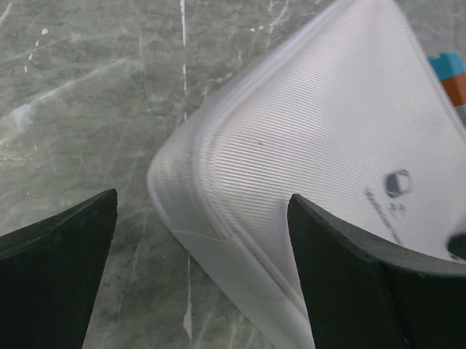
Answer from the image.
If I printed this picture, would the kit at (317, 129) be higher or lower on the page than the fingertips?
Higher
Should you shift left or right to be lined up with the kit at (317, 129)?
Right
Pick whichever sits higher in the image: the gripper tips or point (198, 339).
The gripper tips
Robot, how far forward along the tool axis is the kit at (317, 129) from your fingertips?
Approx. 49 millimeters
